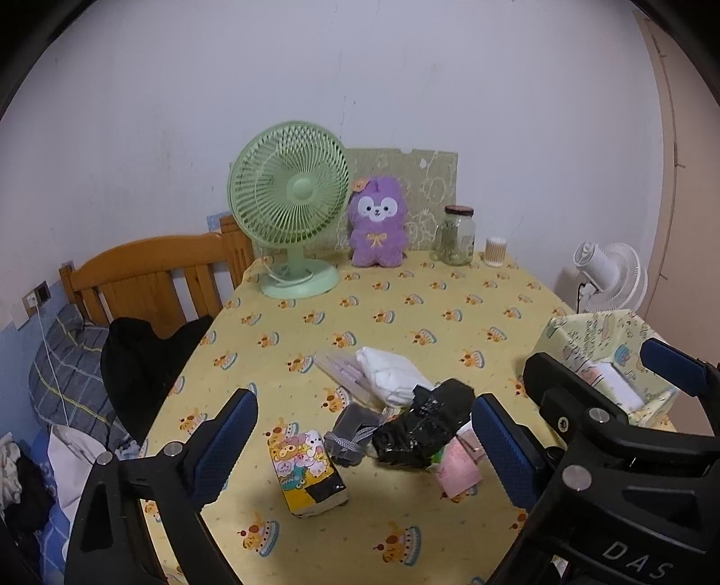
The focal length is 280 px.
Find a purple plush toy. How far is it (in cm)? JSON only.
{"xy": [376, 210], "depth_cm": 60.3}
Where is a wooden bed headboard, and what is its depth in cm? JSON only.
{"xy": [133, 279], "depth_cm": 68.5}
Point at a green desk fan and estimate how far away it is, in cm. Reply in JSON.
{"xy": [288, 183], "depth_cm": 37.6}
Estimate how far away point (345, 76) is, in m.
0.489
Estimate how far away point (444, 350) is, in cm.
37.9
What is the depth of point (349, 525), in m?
0.182
